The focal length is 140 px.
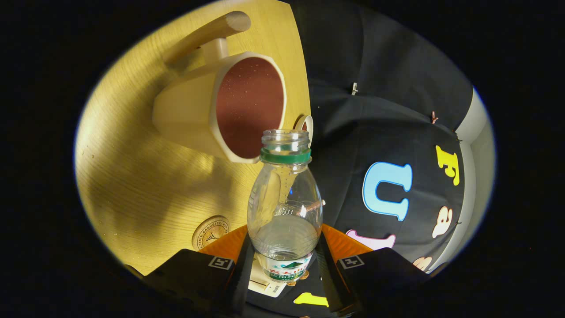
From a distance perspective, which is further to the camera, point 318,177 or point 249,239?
point 318,177

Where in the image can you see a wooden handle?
[207, 33]

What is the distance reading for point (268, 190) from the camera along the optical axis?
93 mm

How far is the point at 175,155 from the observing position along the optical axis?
0.129m

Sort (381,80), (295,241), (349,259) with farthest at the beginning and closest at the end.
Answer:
(381,80)
(295,241)
(349,259)

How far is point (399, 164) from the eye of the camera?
1.963ft

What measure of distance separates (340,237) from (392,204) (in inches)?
25.28

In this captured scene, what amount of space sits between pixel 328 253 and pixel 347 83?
104.3 cm

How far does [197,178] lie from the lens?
6.68 inches

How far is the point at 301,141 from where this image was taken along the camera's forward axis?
8.9 cm

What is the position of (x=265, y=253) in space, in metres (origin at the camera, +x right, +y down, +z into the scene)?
(-0.017, 0.081, 0.096)

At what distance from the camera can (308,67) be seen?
72.8 centimetres

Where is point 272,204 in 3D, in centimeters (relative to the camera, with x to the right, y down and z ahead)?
(-0.9, 2.9, 9.1)

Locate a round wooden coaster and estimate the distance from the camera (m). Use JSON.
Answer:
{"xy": [211, 232], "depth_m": 0.192}

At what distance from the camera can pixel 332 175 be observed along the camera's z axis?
659 millimetres

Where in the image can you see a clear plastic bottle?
[284, 207]

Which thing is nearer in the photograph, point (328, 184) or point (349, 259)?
point (349, 259)

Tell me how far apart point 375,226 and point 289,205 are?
64.8 cm

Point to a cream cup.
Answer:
(190,110)

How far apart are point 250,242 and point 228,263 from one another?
0.131 feet

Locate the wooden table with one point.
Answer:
(132, 177)

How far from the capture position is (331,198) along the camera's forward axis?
24.01 inches
